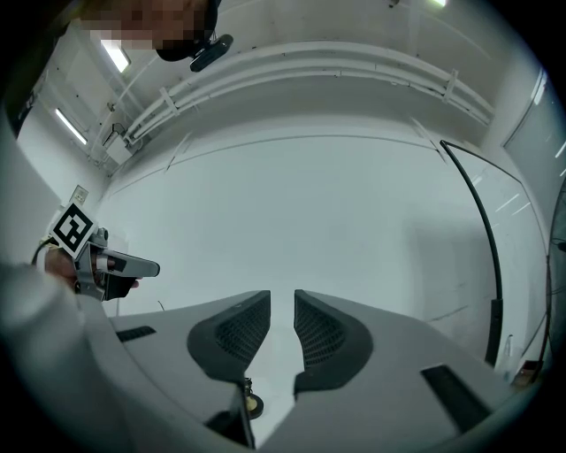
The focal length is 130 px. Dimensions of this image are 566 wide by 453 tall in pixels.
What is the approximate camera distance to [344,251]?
19.57 inches

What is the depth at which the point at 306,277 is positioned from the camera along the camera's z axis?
48.3 centimetres

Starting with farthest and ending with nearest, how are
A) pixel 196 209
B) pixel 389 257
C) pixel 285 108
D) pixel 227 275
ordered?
pixel 285 108
pixel 196 209
pixel 227 275
pixel 389 257

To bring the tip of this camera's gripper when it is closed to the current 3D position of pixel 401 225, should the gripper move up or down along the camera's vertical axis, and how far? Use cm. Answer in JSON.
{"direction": "up", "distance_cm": 4.3}

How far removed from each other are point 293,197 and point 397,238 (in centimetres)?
51.4

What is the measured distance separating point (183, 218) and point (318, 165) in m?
0.894

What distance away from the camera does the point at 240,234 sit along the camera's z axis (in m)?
0.615

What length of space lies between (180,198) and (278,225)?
78.8 centimetres

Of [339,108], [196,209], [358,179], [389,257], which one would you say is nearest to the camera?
[389,257]

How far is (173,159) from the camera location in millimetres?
1188

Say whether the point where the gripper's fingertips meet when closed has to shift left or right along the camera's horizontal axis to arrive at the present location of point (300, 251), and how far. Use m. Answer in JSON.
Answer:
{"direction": "right", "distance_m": 0.074}

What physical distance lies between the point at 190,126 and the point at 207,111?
14.14 inches

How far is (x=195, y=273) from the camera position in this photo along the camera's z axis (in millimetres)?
565

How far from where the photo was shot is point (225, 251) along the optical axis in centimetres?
58.8

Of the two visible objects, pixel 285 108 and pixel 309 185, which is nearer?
pixel 309 185

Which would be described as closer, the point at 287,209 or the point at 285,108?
the point at 287,209

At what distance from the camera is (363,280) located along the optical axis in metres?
0.436

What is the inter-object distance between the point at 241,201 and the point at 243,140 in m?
0.662

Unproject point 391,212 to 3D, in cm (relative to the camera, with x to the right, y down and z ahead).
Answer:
(50.0, -4.8, 52.2)

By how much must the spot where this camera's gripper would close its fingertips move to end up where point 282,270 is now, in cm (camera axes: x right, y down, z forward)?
(0.3, 13.4, 40.4)

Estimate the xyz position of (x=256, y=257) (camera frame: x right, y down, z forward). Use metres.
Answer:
(-0.114, 0.145, 0.553)

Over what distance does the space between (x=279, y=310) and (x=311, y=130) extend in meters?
1.153

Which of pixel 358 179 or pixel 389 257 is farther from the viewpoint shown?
pixel 358 179

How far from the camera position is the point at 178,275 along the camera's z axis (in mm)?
575

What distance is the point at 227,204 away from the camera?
70.9cm

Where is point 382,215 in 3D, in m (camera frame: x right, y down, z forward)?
(0.449, -0.034, 0.526)

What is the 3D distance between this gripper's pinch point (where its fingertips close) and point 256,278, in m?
0.454
